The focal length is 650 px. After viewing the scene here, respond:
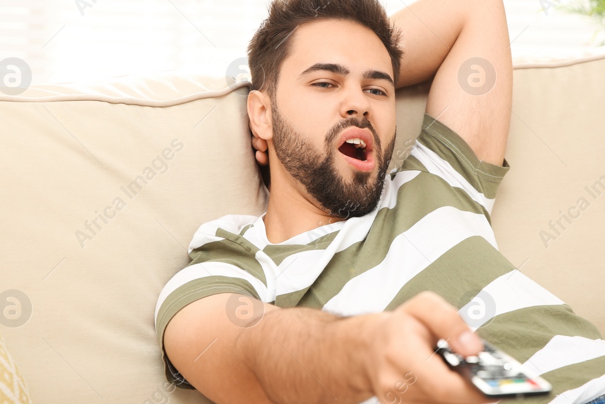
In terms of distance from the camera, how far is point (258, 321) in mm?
717

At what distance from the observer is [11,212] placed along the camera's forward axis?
0.99m

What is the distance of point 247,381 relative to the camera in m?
0.77

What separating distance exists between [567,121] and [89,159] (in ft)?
2.95

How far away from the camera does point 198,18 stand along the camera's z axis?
2.31 m

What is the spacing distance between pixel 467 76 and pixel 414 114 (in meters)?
0.14

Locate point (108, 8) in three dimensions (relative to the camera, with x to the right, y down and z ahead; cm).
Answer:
(-66, -66, 227)

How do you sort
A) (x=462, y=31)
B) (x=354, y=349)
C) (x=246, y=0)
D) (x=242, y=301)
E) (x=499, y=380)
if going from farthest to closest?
(x=246, y=0) → (x=462, y=31) → (x=242, y=301) → (x=354, y=349) → (x=499, y=380)

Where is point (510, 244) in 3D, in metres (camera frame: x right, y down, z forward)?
(0.40, 0.08, 1.20)

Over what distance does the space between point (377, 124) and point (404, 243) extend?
236 mm

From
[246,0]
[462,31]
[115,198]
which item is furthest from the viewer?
[246,0]

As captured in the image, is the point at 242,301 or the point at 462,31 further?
the point at 462,31

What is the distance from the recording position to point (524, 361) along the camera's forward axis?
0.87 meters

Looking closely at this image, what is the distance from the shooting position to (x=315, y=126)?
1098 mm

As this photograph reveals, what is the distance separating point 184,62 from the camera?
7.70 ft

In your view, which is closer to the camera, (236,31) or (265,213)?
(265,213)

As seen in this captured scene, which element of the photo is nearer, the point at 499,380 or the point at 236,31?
the point at 499,380

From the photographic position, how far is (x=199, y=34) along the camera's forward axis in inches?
91.6

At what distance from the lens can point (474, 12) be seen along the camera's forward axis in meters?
1.28

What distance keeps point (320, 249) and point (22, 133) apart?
0.49 meters

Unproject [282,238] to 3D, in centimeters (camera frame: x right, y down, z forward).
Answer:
(-3, 6, 110)

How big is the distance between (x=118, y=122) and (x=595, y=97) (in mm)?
924

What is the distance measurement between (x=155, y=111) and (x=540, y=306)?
0.70m
